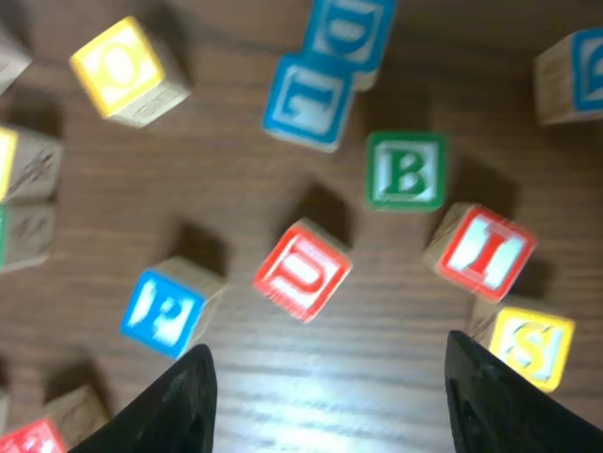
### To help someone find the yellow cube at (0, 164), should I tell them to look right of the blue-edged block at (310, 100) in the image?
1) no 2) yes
1

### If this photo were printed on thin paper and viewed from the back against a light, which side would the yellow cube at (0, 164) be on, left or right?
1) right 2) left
1

